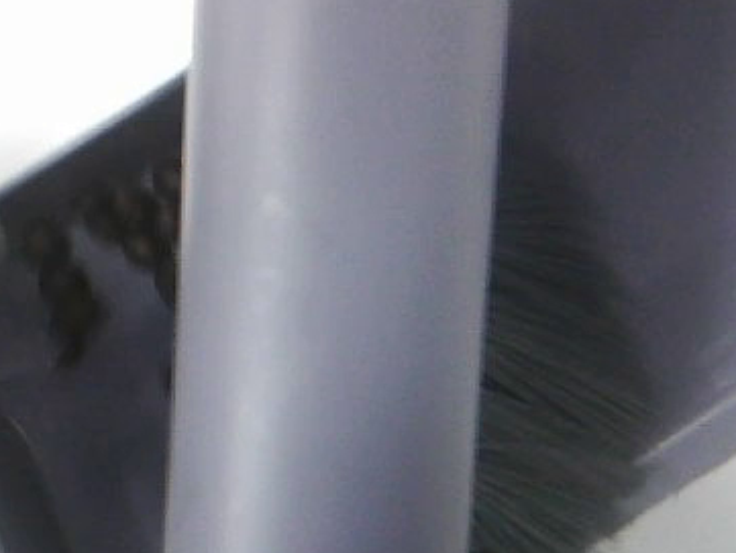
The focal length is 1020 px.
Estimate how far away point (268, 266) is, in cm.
9.0
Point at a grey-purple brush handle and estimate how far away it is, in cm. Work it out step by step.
Pixel: (325, 319)
Endpoints: (174, 390), (478, 407)
Apparent span = √((478 - 174)² + (407 - 390)²) = 304 px
Physical span ≈ 2.9 cm
Distance = focal length · physical span / apparent span = 1020 · 2.9 / 304 = 9.7 cm
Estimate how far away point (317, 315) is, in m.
0.090
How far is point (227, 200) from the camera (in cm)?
9.3
